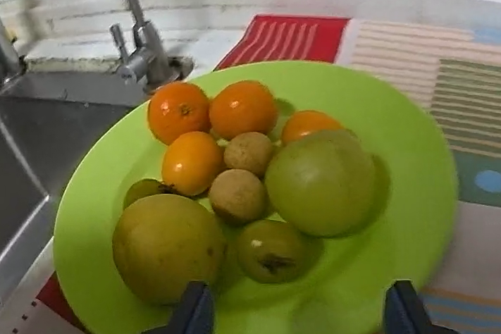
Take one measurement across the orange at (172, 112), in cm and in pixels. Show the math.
Real span ≈ 4.0 cm
Edges: (148, 122), (208, 98)
Apparent span = √((208 - 148)² + (122 - 98)²) = 65 px
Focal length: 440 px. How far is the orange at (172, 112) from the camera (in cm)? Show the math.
Distance from the camera = focal length × real span / apparent span = 440 × 4.0 / 65 = 27.1 cm
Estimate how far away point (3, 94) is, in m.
0.449
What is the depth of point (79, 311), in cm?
17.7
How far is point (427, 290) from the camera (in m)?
0.185
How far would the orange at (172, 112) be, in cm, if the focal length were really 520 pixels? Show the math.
Distance from the camera = focal length × real span / apparent span = 520 × 4.0 / 65 = 32.0 cm
